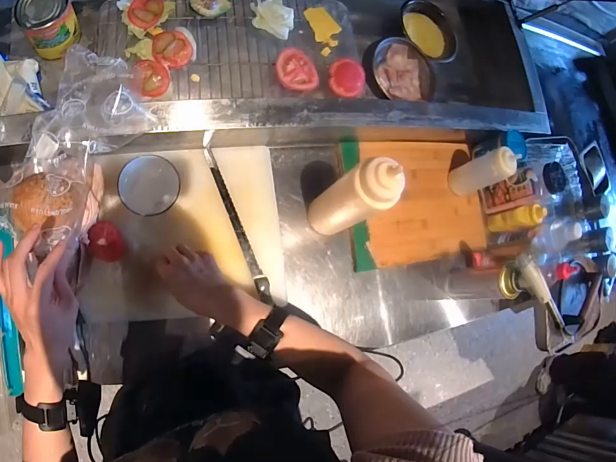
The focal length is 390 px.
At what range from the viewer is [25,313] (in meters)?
0.294

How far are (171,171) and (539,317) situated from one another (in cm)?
83.5

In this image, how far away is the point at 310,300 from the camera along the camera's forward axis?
65.5 cm

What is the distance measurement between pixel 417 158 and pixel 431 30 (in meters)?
0.332

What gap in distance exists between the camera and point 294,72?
60.8cm

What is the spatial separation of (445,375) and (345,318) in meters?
1.166

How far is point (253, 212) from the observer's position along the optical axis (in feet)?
2.100

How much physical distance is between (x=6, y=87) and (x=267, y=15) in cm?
47.3

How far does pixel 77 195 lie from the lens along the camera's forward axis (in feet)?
1.513

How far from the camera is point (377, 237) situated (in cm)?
69.6

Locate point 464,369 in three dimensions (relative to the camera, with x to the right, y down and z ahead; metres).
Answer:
(0.749, 0.640, 1.616)

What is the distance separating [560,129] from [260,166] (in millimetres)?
991

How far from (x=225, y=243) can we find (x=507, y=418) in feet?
6.122

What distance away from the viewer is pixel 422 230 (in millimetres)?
730

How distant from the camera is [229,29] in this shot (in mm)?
608

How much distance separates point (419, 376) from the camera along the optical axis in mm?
1528

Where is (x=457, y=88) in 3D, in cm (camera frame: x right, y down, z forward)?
(37.0, -32.3, 83.0)

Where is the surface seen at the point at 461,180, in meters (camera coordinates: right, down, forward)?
(0.336, -0.101, 0.786)
